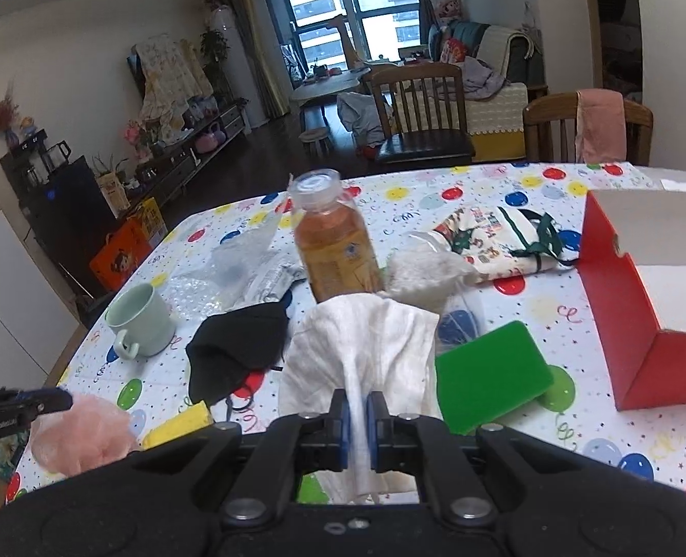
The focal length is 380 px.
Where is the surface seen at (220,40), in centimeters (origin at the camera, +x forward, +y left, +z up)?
(372.7, 146.3, 283.2)

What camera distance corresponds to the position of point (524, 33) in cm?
151.9

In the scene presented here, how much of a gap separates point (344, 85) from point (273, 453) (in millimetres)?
3517

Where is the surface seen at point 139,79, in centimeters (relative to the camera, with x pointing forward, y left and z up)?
(286.7, 190.6, 189.4)

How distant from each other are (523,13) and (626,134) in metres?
1.399

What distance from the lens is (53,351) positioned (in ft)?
5.505

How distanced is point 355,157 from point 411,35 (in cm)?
245.6

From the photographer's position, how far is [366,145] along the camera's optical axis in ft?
8.461

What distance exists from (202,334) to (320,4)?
496.1 centimetres

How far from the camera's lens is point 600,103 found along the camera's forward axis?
81.4cm

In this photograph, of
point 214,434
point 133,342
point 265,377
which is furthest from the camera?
point 133,342

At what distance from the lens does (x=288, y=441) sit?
0.087 meters

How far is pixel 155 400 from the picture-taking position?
0.409 meters

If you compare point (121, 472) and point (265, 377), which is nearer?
point (121, 472)

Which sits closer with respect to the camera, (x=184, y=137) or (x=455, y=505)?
(x=455, y=505)

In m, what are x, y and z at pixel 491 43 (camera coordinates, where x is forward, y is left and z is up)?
(1.835, -0.853, 1.418)

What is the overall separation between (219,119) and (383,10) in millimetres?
2379

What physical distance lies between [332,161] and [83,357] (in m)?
2.608

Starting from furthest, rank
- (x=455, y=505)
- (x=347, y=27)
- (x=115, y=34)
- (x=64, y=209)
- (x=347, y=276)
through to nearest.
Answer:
(x=347, y=27), (x=115, y=34), (x=64, y=209), (x=347, y=276), (x=455, y=505)

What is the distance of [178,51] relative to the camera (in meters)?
3.274

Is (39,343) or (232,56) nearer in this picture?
(39,343)

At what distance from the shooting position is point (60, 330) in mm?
1760

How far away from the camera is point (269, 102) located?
4.475m
